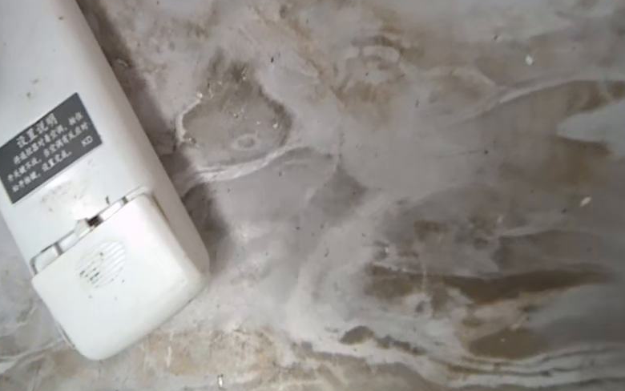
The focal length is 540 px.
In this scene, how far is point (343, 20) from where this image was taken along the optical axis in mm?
165

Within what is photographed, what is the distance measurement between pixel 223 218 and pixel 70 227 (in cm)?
4.8

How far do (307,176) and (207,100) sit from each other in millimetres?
40

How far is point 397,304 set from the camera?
17.3cm

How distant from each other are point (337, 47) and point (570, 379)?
112 millimetres

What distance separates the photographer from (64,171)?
6.26 inches

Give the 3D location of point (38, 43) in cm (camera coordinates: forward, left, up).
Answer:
(15.6, 8.6, 4.5)

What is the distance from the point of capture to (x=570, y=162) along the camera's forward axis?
164 mm

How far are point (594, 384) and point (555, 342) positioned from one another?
1.5 cm

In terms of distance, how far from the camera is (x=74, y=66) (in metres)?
0.156

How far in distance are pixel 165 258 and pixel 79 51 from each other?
0.216 feet

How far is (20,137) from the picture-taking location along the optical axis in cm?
15.9

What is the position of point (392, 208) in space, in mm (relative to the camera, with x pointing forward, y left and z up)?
(170, -23, -3)

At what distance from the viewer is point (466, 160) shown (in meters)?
0.167

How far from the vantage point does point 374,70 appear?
0.545ft

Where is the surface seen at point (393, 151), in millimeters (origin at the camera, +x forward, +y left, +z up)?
(168, -23, 13)

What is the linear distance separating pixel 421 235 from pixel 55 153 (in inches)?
4.53

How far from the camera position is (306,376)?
178 millimetres
